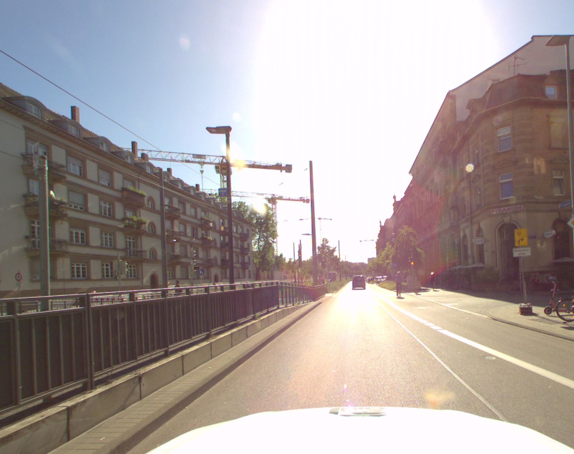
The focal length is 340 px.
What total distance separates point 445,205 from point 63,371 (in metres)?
37.9

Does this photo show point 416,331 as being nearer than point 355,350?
No

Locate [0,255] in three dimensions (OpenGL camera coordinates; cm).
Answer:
(-1995, -235, -2888)

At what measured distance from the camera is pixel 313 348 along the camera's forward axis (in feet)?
22.8

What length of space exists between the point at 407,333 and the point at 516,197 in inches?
780

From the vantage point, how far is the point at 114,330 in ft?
13.6

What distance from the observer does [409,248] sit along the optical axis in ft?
125

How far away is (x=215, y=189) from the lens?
28.7 feet

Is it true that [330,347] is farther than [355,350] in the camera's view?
Yes

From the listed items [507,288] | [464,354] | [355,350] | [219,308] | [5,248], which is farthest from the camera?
[5,248]

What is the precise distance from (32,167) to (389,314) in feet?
37.9

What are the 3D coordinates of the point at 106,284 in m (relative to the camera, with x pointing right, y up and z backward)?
(-17.72, -6.05, -38.34)

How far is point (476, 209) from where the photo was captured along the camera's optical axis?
87.9 feet

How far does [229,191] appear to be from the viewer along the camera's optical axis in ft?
28.4

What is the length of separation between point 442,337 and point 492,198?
813 inches

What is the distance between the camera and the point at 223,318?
7.16 m

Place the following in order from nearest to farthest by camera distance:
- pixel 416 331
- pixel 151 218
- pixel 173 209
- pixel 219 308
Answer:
1. pixel 219 308
2. pixel 416 331
3. pixel 151 218
4. pixel 173 209

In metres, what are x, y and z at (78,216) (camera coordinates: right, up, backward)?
(-18.57, 0.56, -36.24)

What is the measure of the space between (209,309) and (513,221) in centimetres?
2370

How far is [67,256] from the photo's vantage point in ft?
112

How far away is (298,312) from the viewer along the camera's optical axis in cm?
1339

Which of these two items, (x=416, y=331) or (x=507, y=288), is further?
(x=507, y=288)

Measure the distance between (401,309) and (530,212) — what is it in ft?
48.6
